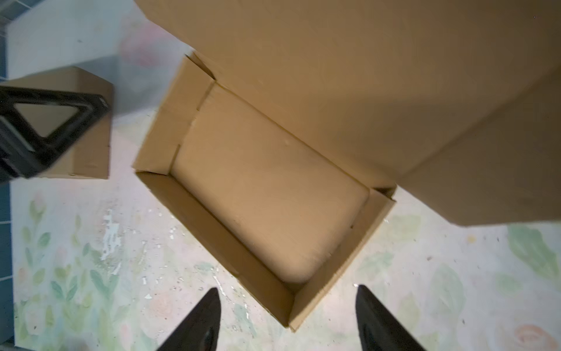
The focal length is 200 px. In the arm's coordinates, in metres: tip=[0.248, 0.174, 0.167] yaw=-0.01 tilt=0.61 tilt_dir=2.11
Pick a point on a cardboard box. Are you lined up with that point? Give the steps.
Cardboard box: pixel (365, 78)
Spot straight below the gripper: (327, 233)
Gap right in the image ≈ 0.038 m
Gap up in the image ≈ 0.093 m
Image right, in the arm's axes = (cos(yaw), sin(yaw)) = (cos(-0.01), sin(-0.01)) = (1.000, -0.010)
Image up, in the arm's axes = (-sin(yaw), cos(yaw)) = (0.010, 1.000)
Move = gap right × image right + gap up × image up = 0.038 × (1.000, -0.010) + 0.093 × (0.010, 1.000) = (0.039, 0.093) m
Target = tip + move = (0.248, 0.174) + (0.039, 0.093) = (0.287, 0.267) m
Length of the move = √(0.039² + 0.093²) = 0.101 m
Lined up (within 0.02 m)? 0.101 ≥ 0.02, so no
